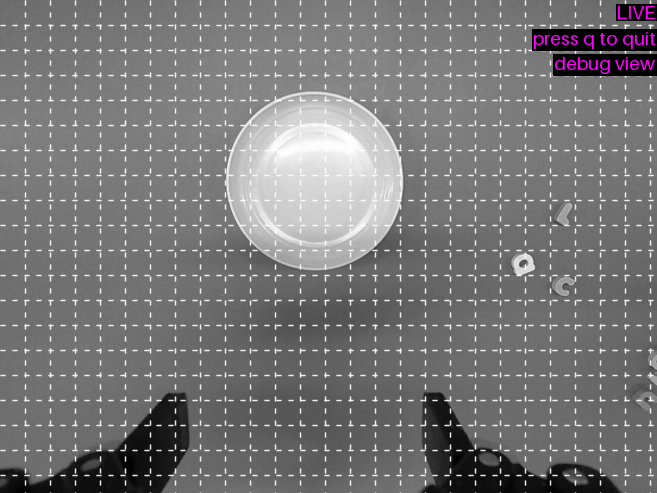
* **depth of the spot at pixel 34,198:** 47.4 cm
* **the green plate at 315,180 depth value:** 46.5 cm
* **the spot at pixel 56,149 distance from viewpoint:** 46.3 cm
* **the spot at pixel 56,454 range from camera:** 54.2 cm
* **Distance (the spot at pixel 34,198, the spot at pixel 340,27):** 41.2 cm
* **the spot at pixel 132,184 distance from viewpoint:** 47.1 cm
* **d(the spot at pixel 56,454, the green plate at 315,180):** 51.5 cm
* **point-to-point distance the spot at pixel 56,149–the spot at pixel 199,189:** 17.2 cm
